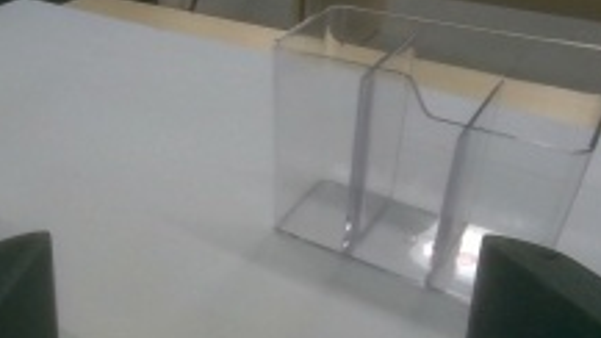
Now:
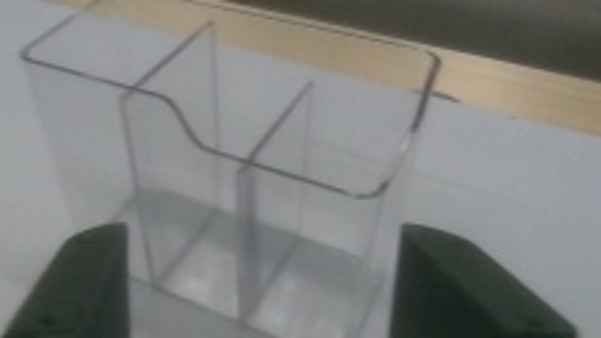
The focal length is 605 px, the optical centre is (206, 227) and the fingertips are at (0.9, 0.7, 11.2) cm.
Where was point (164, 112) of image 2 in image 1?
[403, 86]
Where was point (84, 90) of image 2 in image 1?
[327, 72]
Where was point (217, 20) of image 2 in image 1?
[422, 33]
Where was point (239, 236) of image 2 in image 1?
[443, 201]
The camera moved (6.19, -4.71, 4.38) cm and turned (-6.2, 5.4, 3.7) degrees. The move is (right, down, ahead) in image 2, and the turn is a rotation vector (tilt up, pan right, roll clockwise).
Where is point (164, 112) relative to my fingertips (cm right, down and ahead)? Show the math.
In image 1: (403, 86)
Lens distortion: small
Without the rotation = (403, 86) rotated by (6.2, -5.4, -3.7) degrees = (335, 9)
Disparity in x = 335 − 164 = 171 px
Pixels from centre = 335 − 206 = 129 px
Depth = (focal length × move right − pixels from centre × move ahead) / disparity = (605 × 6.19 − 129 × 4.38) / 171 = (3744.95 − 565.02) / 171 = 3179.93 / 171 = 18.6 cm
Right of the camera = (x − centre x) × depth / focal length = (164 − 206) × 18.6 / 605 = -1.3 cm
Down from the camera = (y − centre y) × depth / focal length = (112 − 227) × 18.6 / 605 = -3.5 cm
Offset = (right, down, depth) − fingertips = (-1.3, -3.5, 18.6) − (0.9, 0.7, 11.2) = (-2.2, -4.2, 7.4) cm
Would closing now pinch that exact spot? no
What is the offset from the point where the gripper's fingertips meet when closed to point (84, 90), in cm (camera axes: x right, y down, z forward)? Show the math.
In image 1: (327, 72)
Lens distortion: small
Without the rotation = (327, 72) rotated by (6.2, -5.4, -3.7) degrees = (259, -3)
Disparity in x = 259 − 84 = 175 px
Pixels from centre = 259 − 206 = 53 px
Depth = (focal length × move right − pixels from centre × move ahead) / disparity = (605 × 6.19 − 53 × 4.38) / 175 = (3744.95 − 232.14) / 175 = 3512.81 / 175 = 20.1 cm
Right of the camera = (x − centre x) × depth / focal length = (84 − 206) × 20.1 / 605 = -4.1 cm
Down from the camera = (y − centre y) × depth / focal length = (90 − 227) × 20.1 / 605 = -4.6 cm
Offset = (right, down, depth) − fingertips = (-4.1, -4.6, 20.1) − (0.9, 0.7, 11.2) = (-5.0, -5.3, 8.9) cm
Would closing now pinch that exact spot? no
